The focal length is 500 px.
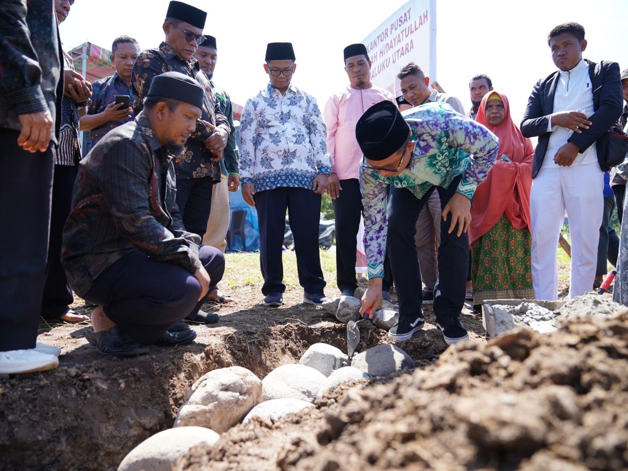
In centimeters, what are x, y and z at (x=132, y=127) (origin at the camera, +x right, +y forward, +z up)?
(-96, 263, 57)

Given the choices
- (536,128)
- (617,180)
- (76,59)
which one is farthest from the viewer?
(76,59)

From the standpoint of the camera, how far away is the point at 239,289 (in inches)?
223

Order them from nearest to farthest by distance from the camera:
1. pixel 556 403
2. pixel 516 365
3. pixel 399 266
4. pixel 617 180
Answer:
pixel 556 403
pixel 516 365
pixel 399 266
pixel 617 180

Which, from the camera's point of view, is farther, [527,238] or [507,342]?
[527,238]

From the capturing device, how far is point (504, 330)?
9.52ft

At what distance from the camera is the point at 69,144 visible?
3353 mm

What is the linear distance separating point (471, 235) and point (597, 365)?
10.9 ft

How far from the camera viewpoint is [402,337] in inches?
127

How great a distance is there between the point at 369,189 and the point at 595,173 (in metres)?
1.99

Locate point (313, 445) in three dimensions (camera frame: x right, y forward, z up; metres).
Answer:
(0.00, 1.47, -0.62)

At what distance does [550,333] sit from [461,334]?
1.41 meters

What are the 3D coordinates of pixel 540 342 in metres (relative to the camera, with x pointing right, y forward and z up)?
(0.69, 1.54, -0.33)

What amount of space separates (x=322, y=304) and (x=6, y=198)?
2.48 m

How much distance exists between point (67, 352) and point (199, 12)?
8.65 ft

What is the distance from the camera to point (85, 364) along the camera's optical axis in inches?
97.1

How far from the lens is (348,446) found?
4.17ft

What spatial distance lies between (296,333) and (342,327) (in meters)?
0.39

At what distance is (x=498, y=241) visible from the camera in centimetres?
448

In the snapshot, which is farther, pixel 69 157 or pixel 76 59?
pixel 76 59

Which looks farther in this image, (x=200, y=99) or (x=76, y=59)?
(x=76, y=59)

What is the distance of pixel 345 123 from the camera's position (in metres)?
4.66

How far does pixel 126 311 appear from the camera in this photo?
2552 millimetres
